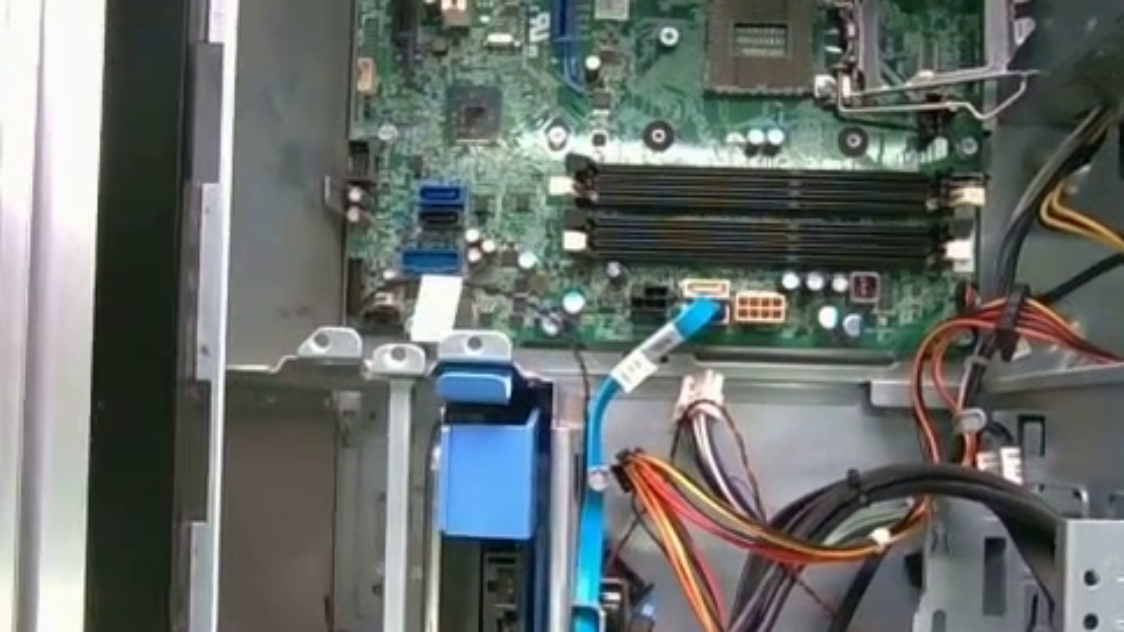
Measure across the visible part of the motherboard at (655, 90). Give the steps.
True size: about 24.3 cm
Opposite edges: (355, 81), (993, 102)
Size in the image = sqrt((993 - 355)^2 + (102 - 81)^2) = 638 px
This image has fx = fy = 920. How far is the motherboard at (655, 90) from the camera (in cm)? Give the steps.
Depth = focal length * true size / size in the image = 920 * 24.3 / 638 = 35.0 cm
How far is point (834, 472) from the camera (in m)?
0.365
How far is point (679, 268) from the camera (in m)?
0.355
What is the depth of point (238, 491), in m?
0.274
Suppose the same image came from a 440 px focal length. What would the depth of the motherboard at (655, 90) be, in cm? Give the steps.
Depth = focal length * true size / size in the image = 440 * 24.3 / 638 = 16.8 cm
